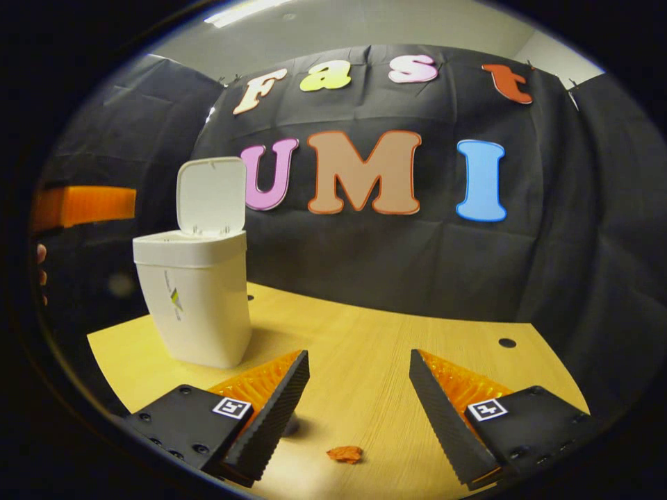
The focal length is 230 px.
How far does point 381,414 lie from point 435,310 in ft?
1.542

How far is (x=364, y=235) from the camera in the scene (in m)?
0.700

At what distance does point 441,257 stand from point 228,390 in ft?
2.159

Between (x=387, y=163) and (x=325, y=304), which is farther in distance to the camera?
(x=325, y=304)

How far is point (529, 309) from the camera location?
0.520m

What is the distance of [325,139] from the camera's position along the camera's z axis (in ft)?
2.286

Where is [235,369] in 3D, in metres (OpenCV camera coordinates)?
(-0.203, 0.259, 0.366)

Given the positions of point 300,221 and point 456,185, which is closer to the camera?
point 456,185

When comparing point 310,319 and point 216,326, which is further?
point 310,319

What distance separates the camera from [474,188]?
1.821 ft

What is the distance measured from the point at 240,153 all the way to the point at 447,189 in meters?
0.806

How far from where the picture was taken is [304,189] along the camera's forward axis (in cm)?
75.1

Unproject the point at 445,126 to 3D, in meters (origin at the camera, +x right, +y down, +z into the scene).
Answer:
(0.326, -0.448, 0.554)

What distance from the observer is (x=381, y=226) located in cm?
67.7

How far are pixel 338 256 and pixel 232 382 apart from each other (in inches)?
25.83

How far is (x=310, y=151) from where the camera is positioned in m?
0.724

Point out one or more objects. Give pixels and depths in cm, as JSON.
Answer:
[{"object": "desk", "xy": [365, 333], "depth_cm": 54.2}]

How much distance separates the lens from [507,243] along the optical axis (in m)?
0.537
